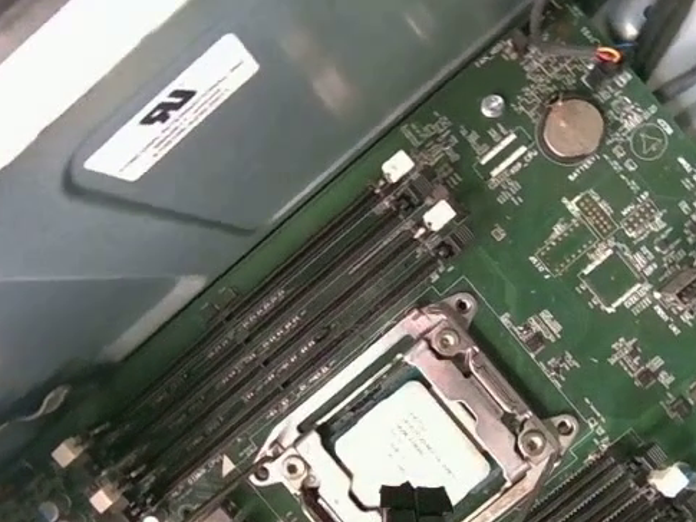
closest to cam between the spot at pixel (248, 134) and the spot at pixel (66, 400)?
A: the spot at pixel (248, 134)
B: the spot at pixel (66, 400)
A
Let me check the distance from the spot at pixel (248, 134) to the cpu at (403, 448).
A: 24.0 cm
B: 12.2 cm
B
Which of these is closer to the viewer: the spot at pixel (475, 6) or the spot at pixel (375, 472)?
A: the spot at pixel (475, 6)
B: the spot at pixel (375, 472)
A
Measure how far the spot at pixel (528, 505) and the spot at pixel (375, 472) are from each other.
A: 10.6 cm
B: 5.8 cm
B
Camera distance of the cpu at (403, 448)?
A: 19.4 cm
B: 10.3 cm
A
